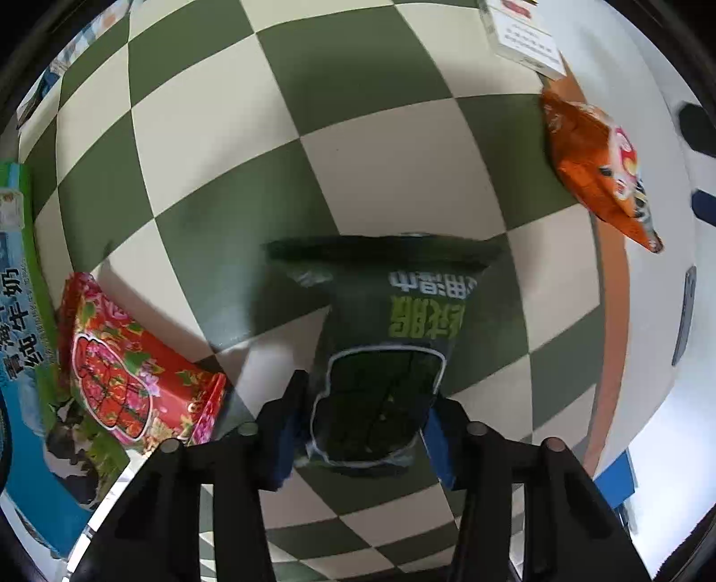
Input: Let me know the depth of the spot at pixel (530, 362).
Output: around 116 millimeters
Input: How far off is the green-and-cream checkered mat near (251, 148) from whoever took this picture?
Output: around 81 millimeters
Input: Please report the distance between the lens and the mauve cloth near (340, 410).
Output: not in this picture
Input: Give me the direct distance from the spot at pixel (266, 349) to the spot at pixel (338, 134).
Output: around 84 millimeters
